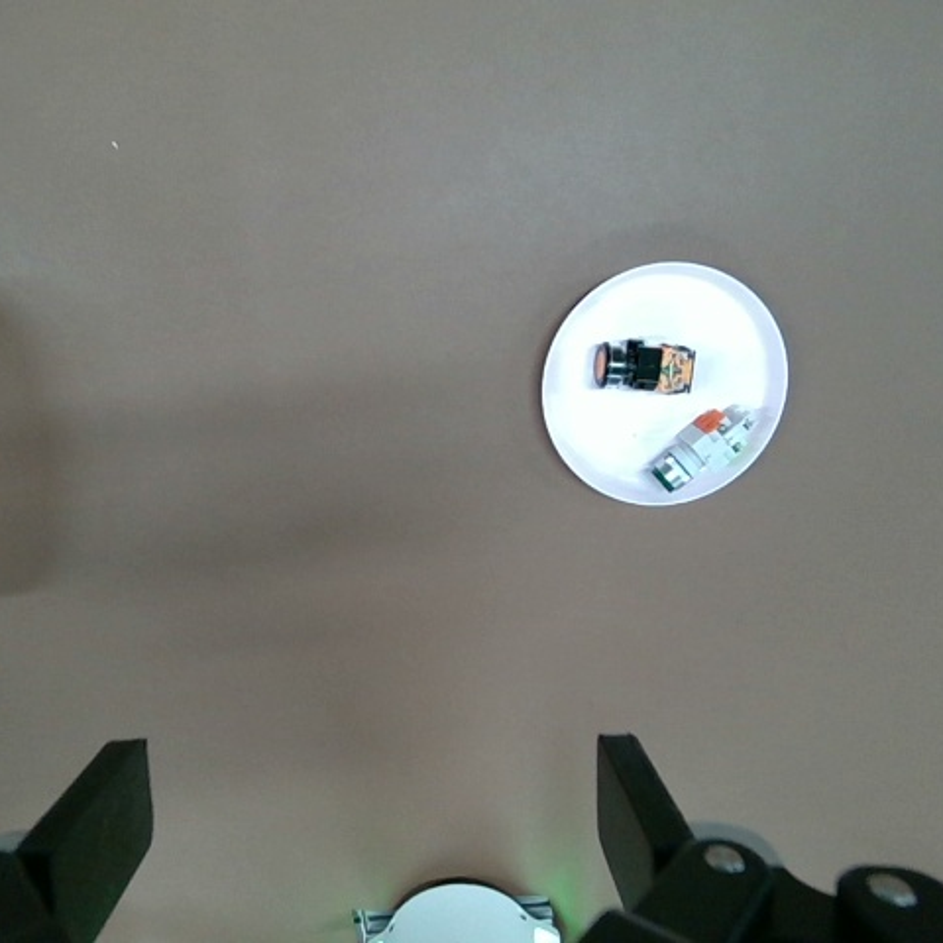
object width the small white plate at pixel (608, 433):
19 centimeters.
